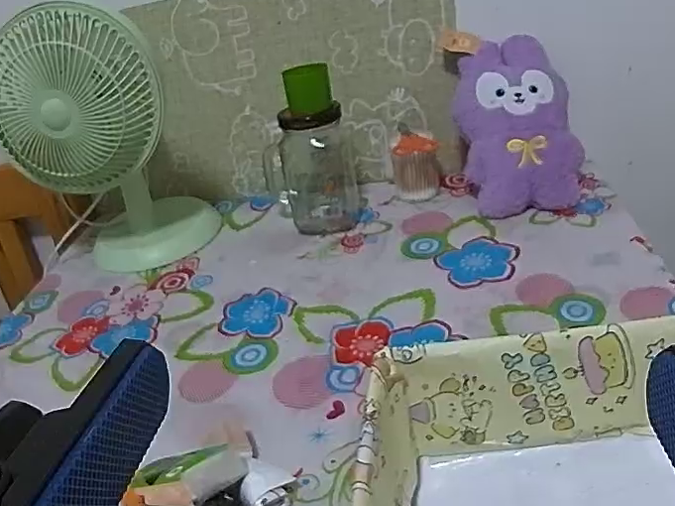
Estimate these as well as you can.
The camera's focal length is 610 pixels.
Input: Can I get the width of the purple plush rabbit (cm)? Leave out the unit.
Output: 12.0
Input: The light-green desk fan and the pale yellow cartoon-print fabric box: which one is nearer to the camera?
Output: pale yellow cartoon-print fabric box
Input: Where along the depth axis is the purple plush rabbit, counting from the camera (cm)? Leave out the unit.
Output: 66.4
